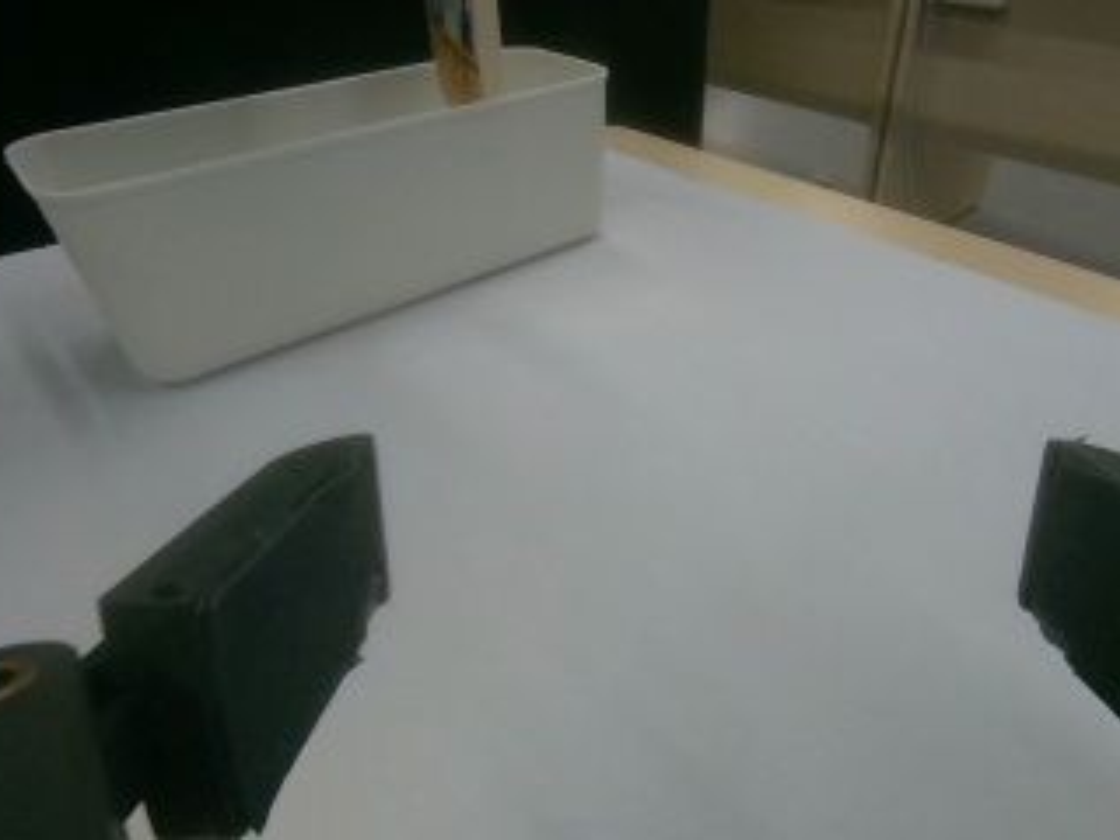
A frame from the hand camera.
Query: Tell me the distance between the camera and the white bin. [inches] Leave out the unit.
Result: 13.0
Query: The length of the white bin is what, in inches? Leave out the unit.
Result: 10.0
